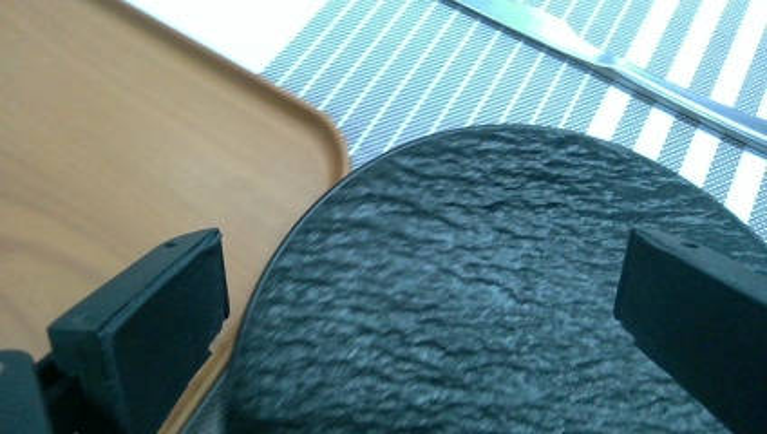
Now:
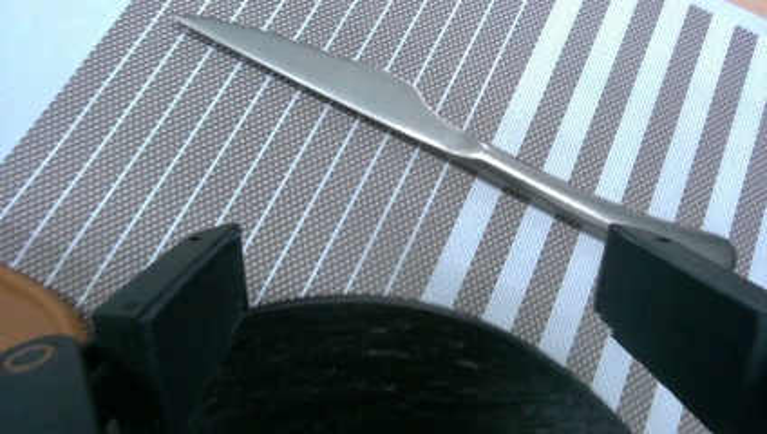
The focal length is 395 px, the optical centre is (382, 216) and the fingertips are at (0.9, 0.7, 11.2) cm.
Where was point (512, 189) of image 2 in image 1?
[642, 92]
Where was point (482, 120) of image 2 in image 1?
[616, 43]
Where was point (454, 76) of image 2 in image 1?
[594, 14]
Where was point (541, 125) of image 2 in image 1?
[664, 49]
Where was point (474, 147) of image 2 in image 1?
[612, 62]
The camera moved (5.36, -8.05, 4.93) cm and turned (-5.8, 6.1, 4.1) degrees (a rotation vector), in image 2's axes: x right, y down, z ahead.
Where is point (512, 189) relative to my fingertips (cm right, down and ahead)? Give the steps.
In image 1: (642, 92)
Lens distortion: small
Corrected for the turn = (642, 92) rotated by (5.8, -6.1, -4.1) degrees = (584, 39)
Parallax in y = 39 − 189 = -150 px
Pixels from centre = 39 − 216 = -177 px
Depth = (focal length × move down − pixels from centre × move ahead) / parallax = (395 × (-8.05) − (-177) × 4.93) / (-150) = (-3179.75 − (-872.61)) / (-150) = -2307.14 / (-150) = 15.4 cm
Right of the camera = (x − centre x) × depth / focal length = (512 − 382) × 15.4 / 395 = 5.1 cm
Down from the camera = (y − centre y) × depth / focal length = (189 − 216) × 15.4 / 395 = -1.1 cm
From the fingertips = (right, down, depth) − fingertips = (5.1, -1.1, 15.4) − (0.9, 0.7, 11.2) = (4.2, -1.8, 4.2) cm
Would closing now pinch that exact spot? no
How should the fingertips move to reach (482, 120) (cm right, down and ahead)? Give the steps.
In image 1: (616, 43)
Lens distortion: small
Corrected for the turn = (616, 43) rotated by (5.8, -6.1, -4.1) degrees = (559, -11)
Parallax in y = -11 − 120 = -131 px
Pixels from centre = -11 − 216 = -227 px
Depth = (focal length × move down − pixels from centre × move ahead) / parallax = (395 × (-8.05) − (-227) × 4.93) / (-131) = (-3179.75 − (-1119.11)) / (-131) = -2060.64 / (-131) = 15.7 cm
Right of the camera = (x − centre x) × depth / focal length = (482 − 382) × 15.7 / 395 = 4.0 cm
Down from the camera = (y − centre y) × depth / focal length = (120 − 216) × 15.7 / 395 = -3.8 cm
From the fingertips = (right, down, depth) − fingertips = (4.0, -3.8, 15.7) − (0.9, 0.7, 11.2) = (3.1, -4.5, 4.5) cm
Would closing now pinch that exact spot? no
